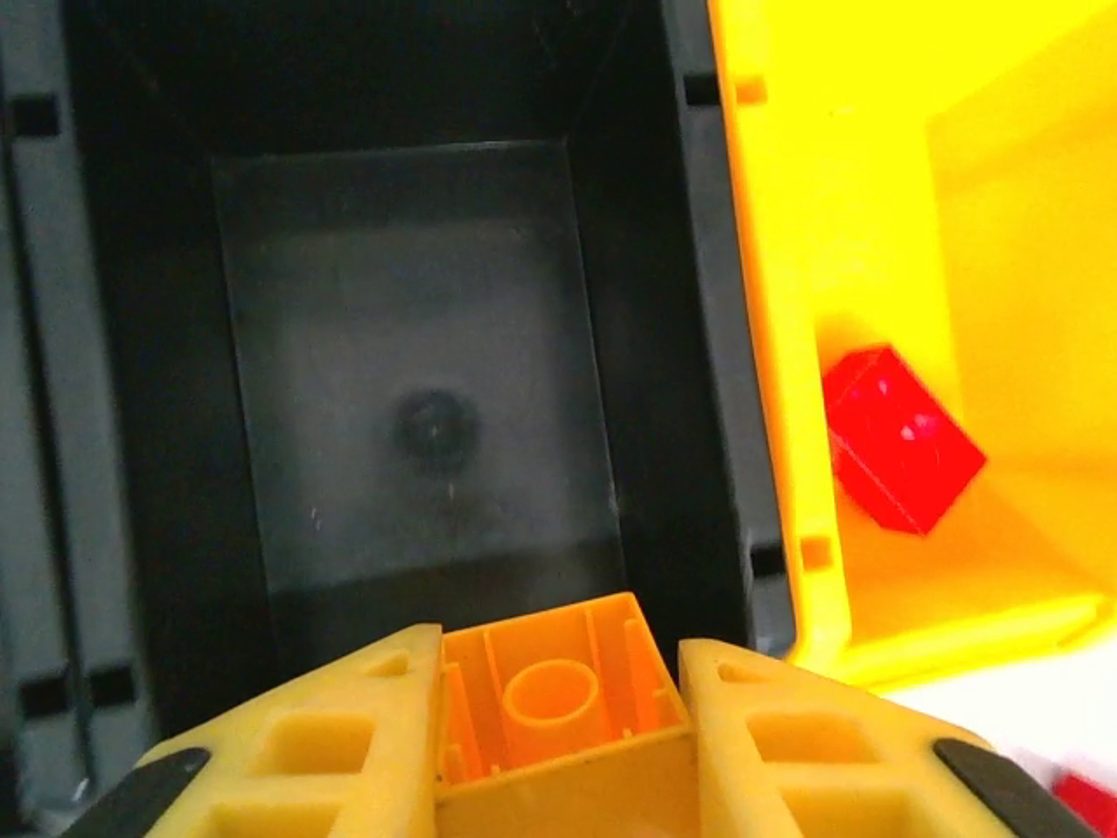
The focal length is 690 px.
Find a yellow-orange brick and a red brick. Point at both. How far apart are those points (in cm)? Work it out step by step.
Yellow-orange brick: at (559, 699), depth ≈ 9.6 cm
Red brick: at (899, 439), depth ≈ 19.5 cm
Gap across the image ≈ 10.3 cm
Depth gap = 19.5 - 9.6 = 9.9 cm
Distance = sqrt(gap across the image^2 + depth gap^2) = sqrt(10.3^2 + 9.9^2) = 14.3 cm
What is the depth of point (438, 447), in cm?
19.1
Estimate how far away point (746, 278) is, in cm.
13.0
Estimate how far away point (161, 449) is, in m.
0.125
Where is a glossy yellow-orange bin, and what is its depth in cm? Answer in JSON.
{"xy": [768, 262], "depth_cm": 12.9}
